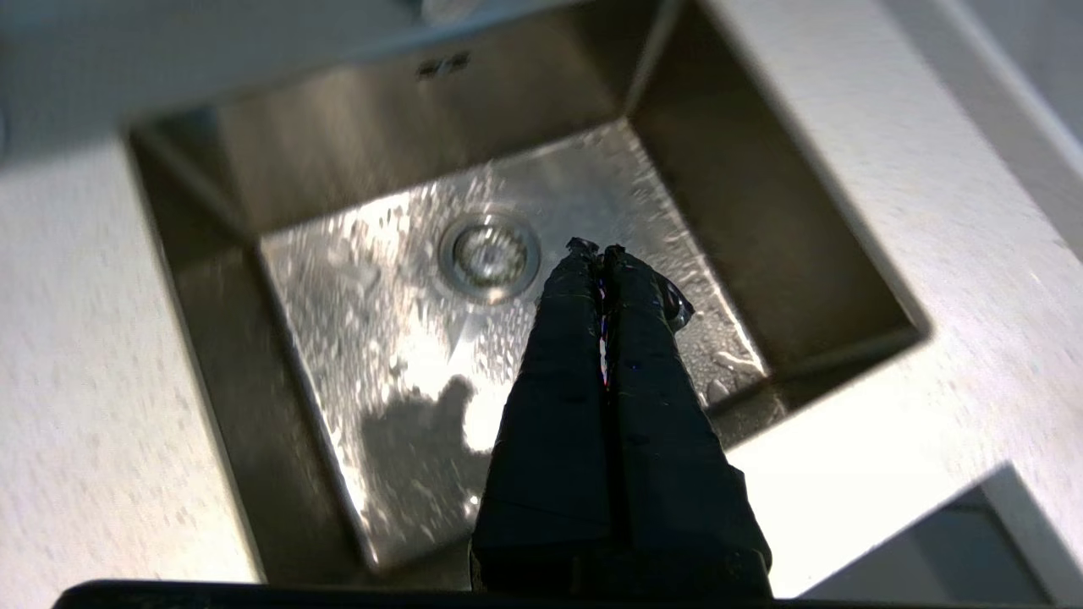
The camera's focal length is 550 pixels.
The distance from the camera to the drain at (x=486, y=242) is 62.6 centimeters.
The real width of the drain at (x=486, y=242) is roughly 11.3 centimeters.
